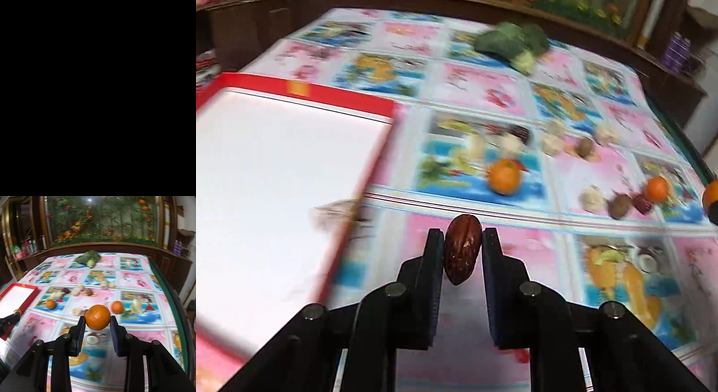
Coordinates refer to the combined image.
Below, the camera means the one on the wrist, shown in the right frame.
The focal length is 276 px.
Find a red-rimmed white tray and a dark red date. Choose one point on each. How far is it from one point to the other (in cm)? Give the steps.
Red-rimmed white tray: at (237, 184), depth: about 17.9 cm
Dark red date: at (462, 252), depth: about 11.5 cm
Offset across the image: about 19.5 cm
Depth offset = 17.9 - 11.5 = 6.4 cm
Total distance = sqrt(offset across the image^2 + depth offset^2) = sqrt(19.5^2 + 6.4^2) = 20.5 cm
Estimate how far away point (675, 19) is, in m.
1.038
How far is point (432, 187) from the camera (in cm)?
23.7
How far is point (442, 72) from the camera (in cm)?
40.4
